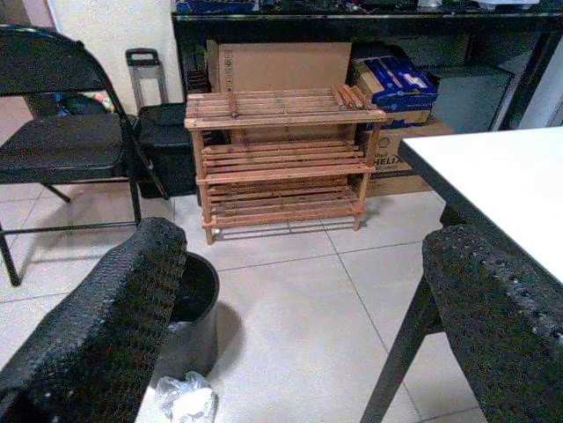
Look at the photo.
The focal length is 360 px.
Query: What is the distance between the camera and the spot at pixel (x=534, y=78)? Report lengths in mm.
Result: 1448 mm
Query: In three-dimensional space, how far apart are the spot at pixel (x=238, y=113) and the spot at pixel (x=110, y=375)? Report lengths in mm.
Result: 1051 mm
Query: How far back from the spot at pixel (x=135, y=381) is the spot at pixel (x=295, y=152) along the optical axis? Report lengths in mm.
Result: 1187 mm
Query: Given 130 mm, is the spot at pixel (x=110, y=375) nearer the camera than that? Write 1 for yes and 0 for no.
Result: 1
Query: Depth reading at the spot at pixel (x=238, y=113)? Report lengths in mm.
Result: 1060 mm
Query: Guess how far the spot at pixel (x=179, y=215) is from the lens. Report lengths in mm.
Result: 1377 mm
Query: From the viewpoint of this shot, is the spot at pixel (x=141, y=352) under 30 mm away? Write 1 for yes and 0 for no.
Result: 0
